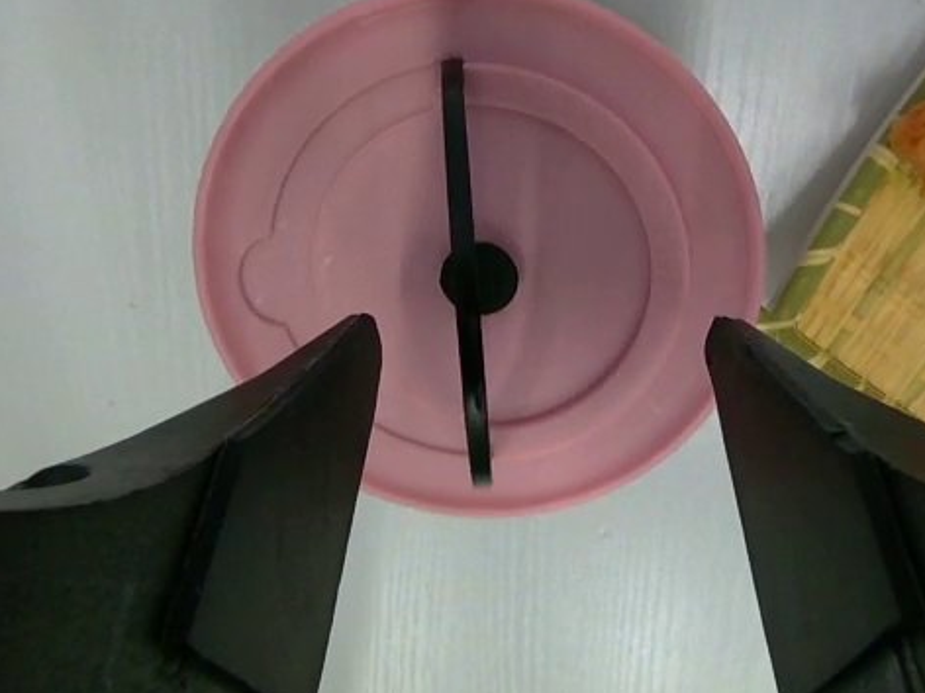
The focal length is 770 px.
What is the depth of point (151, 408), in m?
0.261
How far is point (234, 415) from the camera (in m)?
0.094
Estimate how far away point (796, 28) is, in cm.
21.4
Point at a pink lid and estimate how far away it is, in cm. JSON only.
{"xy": [616, 190], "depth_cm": 16.4}
